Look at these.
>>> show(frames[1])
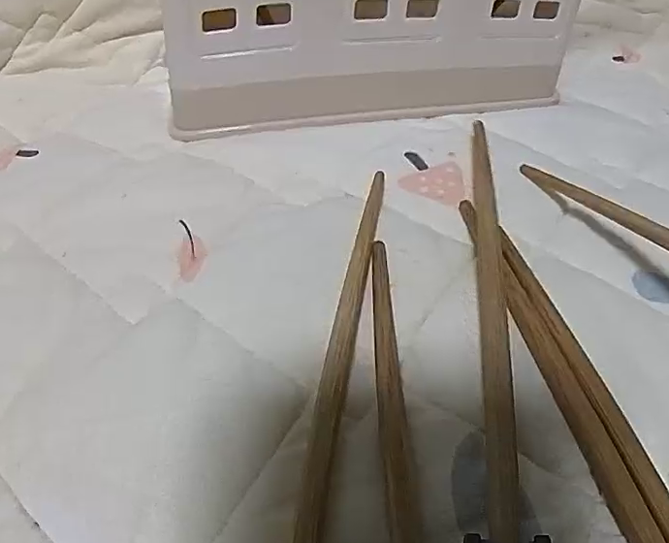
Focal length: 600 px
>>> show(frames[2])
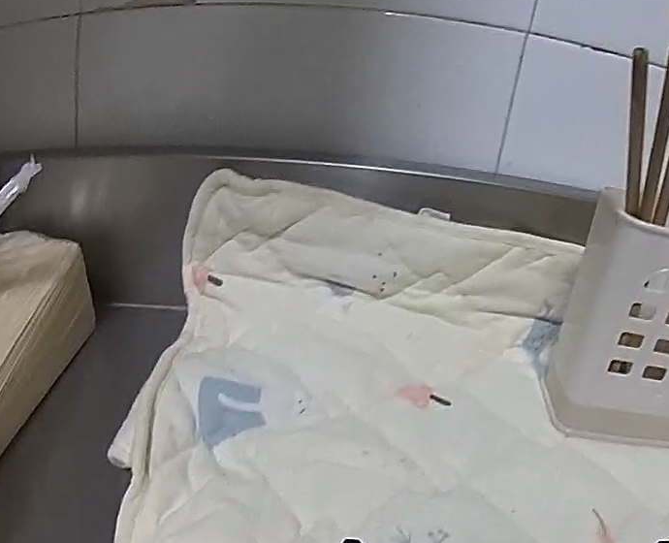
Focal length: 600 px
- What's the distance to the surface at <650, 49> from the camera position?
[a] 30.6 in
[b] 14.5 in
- b
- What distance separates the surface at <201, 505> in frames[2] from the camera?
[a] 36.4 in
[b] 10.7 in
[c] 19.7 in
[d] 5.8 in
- b
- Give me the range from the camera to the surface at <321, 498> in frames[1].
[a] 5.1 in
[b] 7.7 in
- a
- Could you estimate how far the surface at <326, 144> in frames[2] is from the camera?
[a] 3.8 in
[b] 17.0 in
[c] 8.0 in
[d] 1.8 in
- b
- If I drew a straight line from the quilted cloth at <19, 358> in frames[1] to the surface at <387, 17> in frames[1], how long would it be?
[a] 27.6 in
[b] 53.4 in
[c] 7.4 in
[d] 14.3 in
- c
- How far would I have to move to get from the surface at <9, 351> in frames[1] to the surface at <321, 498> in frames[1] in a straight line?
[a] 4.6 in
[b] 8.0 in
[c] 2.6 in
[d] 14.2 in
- a
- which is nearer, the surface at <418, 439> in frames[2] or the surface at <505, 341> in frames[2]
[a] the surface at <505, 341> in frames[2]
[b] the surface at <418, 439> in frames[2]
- b
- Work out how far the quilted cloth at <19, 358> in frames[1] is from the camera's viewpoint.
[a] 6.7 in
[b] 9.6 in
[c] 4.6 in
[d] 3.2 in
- a
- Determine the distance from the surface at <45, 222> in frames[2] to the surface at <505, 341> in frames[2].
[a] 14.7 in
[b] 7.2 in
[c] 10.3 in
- a
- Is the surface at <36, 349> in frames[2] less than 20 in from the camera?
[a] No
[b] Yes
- b
